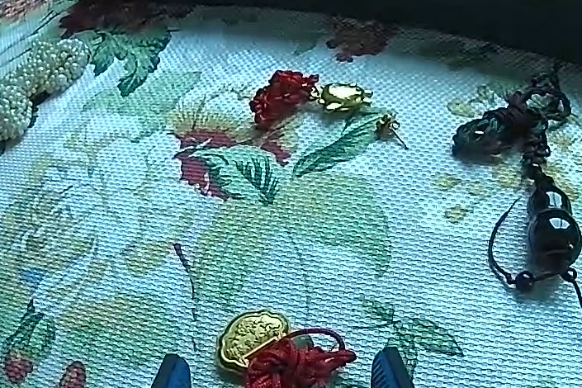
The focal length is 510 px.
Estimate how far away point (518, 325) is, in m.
0.129
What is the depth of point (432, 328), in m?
0.133
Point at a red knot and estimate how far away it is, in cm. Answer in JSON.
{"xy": [276, 382], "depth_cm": 12.2}
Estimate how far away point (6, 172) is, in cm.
18.9
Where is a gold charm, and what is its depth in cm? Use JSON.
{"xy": [250, 340], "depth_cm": 13.3}
